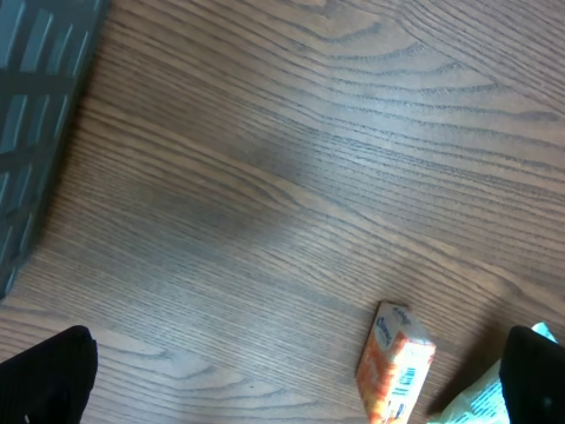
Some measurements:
**What's the camera's distance to point <81, 119> in cm?**
25.8 cm or so.

**Report the depth value at point <380, 118>. Give it in cm.**
26.4 cm.

**Could you estimate how far point <226, 85> is from the camera in cm?**
Somewhere near 25.6 cm.

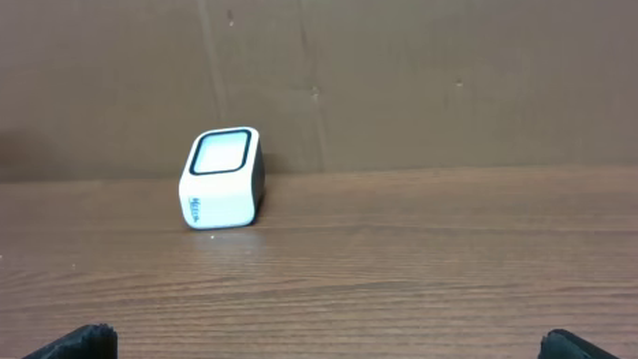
**What's the camera's distance to point <265, 77> in cm?**
61.2 cm or so.

**Report the depth value at point <71, 172>. Give it in cm.**
77.6 cm.

**Could you estimate how far point <325, 48> is from the camera in cm?**
Somewhere near 57.5 cm.

